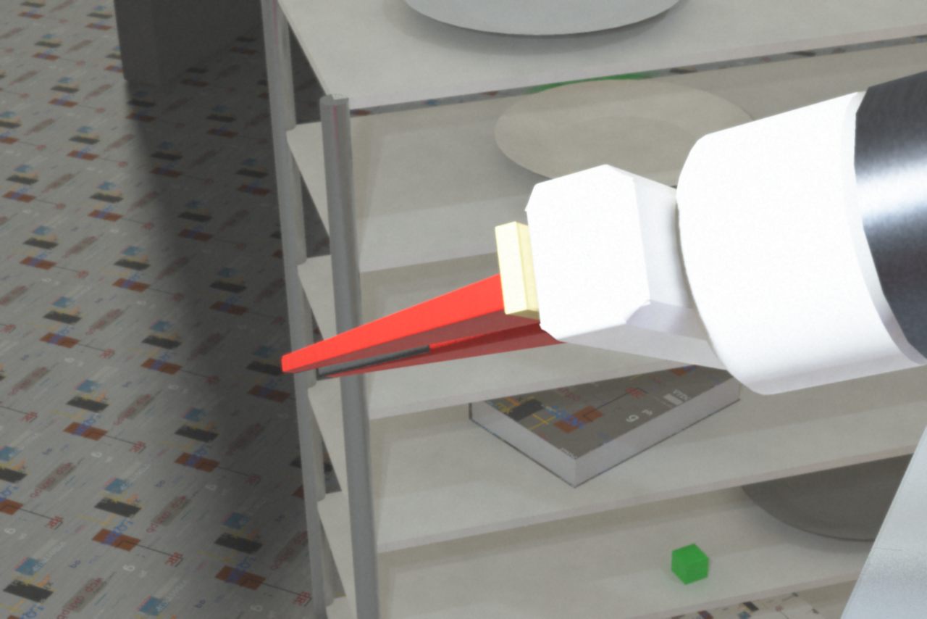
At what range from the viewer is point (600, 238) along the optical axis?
0.355 meters

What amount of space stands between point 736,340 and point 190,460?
5.647ft

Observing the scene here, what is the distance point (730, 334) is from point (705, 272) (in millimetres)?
14

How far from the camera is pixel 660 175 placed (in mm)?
1413

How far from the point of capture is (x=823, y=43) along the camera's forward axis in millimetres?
1321

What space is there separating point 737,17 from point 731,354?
1031mm

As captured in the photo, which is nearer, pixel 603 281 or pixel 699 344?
pixel 603 281

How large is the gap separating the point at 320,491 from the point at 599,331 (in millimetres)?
1381

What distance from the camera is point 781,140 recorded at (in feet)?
1.186

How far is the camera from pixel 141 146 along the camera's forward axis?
9.191ft

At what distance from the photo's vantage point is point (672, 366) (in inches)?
56.40

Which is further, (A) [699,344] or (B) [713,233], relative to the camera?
(A) [699,344]

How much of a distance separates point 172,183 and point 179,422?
0.675 meters

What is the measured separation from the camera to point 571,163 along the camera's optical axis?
143.7 centimetres

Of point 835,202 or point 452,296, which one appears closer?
point 835,202

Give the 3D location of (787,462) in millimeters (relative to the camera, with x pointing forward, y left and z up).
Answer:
(1528, -286, -135)

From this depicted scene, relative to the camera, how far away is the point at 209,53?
312.8cm

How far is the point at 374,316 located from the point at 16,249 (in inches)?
45.58

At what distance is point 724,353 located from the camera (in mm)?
368

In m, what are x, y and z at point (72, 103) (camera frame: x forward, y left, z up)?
(2.963, 0.670, 0.352)

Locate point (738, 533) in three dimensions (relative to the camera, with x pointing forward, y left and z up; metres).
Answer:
(1.658, -0.263, -0.215)
